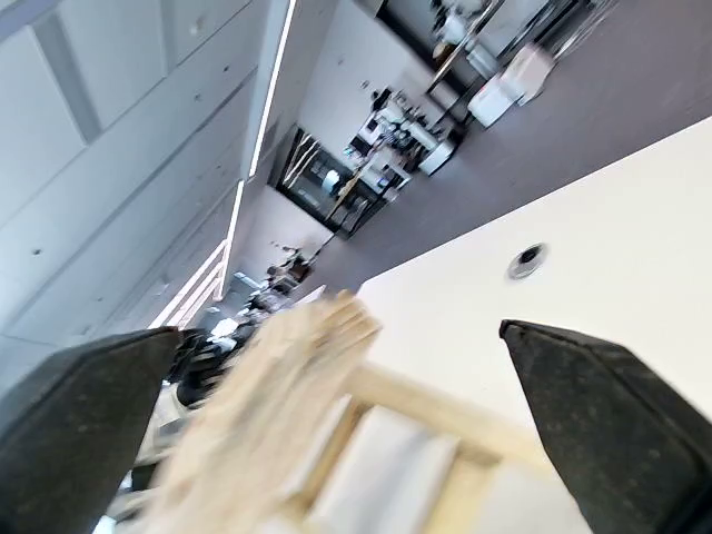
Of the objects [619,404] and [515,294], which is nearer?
[619,404]

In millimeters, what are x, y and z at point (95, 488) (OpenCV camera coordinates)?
(-50, 38, 65)

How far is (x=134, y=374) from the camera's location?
7.7 cm

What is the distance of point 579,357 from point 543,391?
0.016 meters

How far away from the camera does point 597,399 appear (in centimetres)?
6.4

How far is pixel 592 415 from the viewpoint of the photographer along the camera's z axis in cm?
6.6

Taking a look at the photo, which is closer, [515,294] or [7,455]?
[7,455]

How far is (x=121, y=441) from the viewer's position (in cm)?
7.3

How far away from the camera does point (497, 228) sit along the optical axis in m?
0.550

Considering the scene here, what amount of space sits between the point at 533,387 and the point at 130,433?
0.316 ft

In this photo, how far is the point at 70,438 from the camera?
0.197 ft

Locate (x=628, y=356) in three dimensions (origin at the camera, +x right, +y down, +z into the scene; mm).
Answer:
(52, 12, 63)

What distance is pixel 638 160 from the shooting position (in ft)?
1.257

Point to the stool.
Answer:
[289,378]

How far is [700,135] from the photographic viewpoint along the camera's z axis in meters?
0.332

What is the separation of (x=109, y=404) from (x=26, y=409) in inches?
0.69

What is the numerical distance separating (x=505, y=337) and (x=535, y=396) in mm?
20

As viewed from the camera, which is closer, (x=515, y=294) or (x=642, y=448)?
(x=642, y=448)
